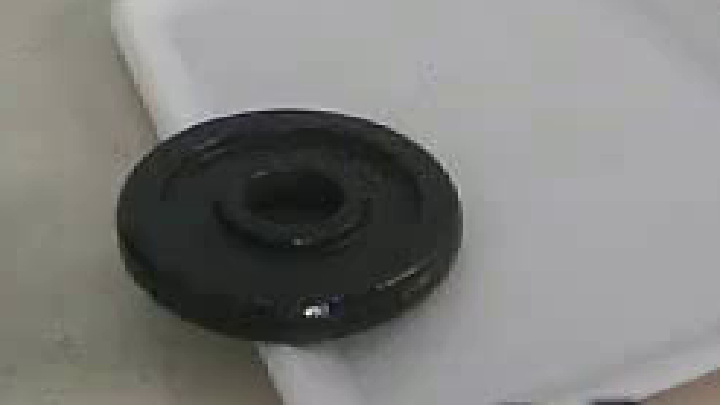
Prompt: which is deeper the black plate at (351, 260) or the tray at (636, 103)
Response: the tray

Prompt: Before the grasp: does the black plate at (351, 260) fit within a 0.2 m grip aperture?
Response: yes

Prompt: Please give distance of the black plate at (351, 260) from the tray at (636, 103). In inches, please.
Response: about 5.1 in

